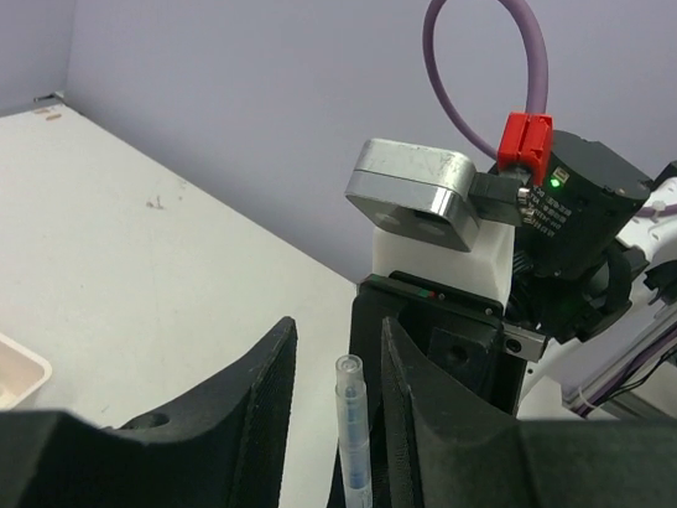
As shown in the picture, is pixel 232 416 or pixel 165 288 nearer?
pixel 232 416

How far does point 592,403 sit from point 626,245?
1.817 ft

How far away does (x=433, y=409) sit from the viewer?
7.2cm

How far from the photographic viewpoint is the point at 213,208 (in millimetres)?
784

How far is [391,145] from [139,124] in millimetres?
800

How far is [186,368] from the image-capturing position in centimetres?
53.5

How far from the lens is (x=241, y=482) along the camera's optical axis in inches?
3.17

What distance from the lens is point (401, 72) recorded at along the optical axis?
675mm

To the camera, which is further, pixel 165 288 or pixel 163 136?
pixel 163 136

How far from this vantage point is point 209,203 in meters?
0.788

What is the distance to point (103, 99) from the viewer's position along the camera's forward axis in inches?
33.69

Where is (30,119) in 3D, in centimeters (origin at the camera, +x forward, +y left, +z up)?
(75.3, 46.7, 20.3)

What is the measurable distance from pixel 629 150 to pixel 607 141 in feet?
0.100

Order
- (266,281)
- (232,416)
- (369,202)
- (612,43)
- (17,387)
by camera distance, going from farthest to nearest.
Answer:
(266,281) > (612,43) > (17,387) > (369,202) > (232,416)

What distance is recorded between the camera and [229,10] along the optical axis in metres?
0.717

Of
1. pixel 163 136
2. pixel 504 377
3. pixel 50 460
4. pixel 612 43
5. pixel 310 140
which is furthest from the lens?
pixel 163 136

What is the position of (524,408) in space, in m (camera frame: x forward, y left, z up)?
(0.715, -0.283, -0.235)

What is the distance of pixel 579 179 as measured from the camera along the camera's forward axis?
0.204 m

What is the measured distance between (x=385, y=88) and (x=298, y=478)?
519 mm

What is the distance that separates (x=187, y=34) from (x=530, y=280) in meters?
0.694

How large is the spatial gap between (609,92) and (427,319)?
563 mm

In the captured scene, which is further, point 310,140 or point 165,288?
point 310,140

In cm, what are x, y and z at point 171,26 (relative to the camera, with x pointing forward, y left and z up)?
(75.7, 25.5, 34.7)
